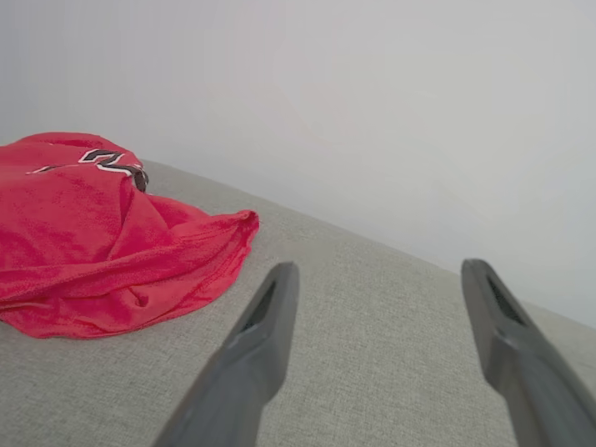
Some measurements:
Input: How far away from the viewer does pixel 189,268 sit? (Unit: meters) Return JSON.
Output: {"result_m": 0.329}
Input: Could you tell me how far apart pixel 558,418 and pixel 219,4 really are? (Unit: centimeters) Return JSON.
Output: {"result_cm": 56.4}
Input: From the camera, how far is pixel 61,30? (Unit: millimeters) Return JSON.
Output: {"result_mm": 585}
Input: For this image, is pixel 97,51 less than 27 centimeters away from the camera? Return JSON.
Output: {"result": false}
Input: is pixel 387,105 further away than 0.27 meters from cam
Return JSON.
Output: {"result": true}
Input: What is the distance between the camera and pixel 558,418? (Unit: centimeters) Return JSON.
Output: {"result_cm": 5.5}
